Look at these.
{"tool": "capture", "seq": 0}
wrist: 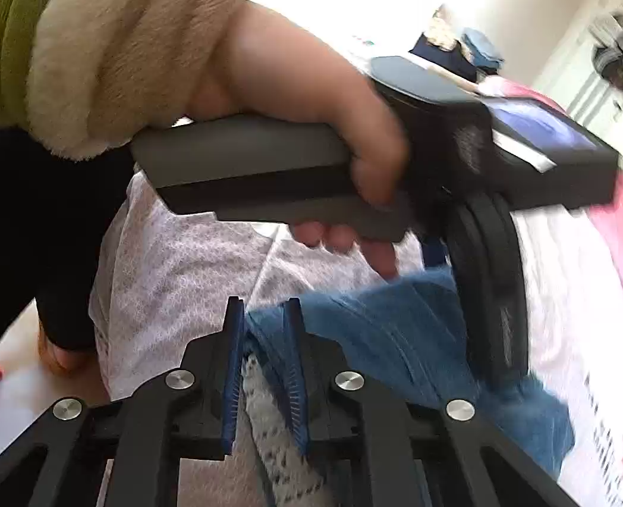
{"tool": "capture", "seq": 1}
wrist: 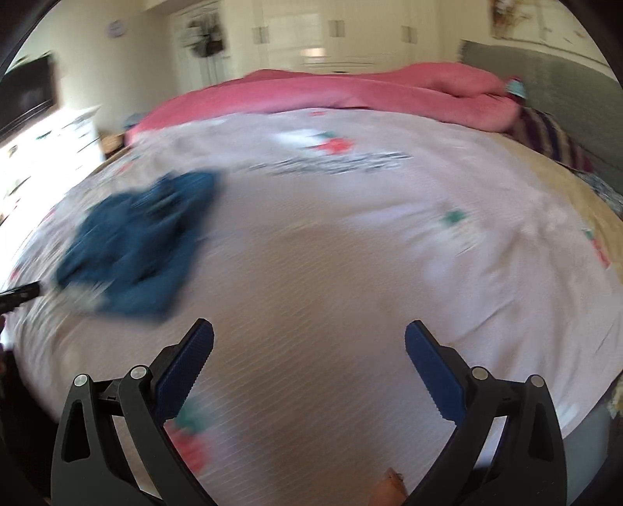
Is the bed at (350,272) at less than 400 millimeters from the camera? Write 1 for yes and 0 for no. 1
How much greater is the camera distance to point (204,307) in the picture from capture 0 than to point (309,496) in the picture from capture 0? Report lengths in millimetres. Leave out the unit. 59
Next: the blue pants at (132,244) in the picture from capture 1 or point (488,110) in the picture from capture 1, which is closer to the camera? blue pants at (132,244) in the picture from capture 1
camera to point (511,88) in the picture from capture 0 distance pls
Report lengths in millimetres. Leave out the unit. 844
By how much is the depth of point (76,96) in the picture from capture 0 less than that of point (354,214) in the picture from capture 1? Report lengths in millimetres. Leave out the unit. 124
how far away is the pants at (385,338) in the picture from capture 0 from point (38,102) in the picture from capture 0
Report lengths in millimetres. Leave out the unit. 179
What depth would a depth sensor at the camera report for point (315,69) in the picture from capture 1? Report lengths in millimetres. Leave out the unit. 2003
